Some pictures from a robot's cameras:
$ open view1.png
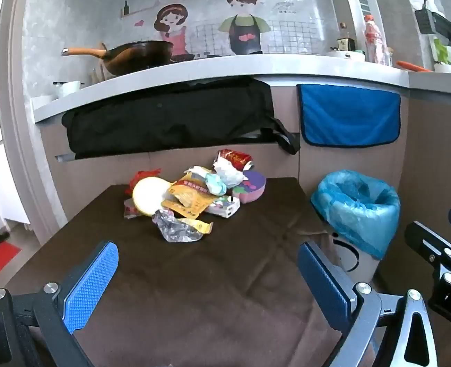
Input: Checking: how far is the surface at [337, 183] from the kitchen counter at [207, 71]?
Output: roughly 44.5 centimetres
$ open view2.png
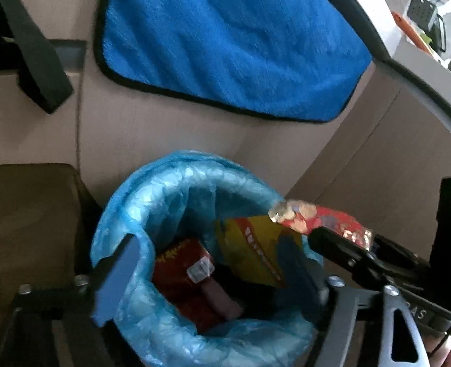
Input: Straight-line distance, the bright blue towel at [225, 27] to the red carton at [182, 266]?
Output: roughly 29.0 centimetres
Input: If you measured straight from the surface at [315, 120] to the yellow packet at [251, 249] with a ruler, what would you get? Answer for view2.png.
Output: roughly 21.1 centimetres
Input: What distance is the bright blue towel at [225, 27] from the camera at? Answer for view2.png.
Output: roughly 14.0 centimetres
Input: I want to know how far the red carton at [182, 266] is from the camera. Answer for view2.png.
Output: roughly 28.2 centimetres
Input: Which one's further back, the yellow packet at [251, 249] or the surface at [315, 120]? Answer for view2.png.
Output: the surface at [315, 120]
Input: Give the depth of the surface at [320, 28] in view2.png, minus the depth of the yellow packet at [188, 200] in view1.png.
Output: -28.0 centimetres
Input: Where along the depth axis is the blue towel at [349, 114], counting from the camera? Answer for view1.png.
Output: roughly 50.1 centimetres
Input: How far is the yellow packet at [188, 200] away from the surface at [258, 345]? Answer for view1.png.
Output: roughly 32.5 centimetres
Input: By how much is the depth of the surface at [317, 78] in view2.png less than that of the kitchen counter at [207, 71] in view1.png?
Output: 25.6 centimetres
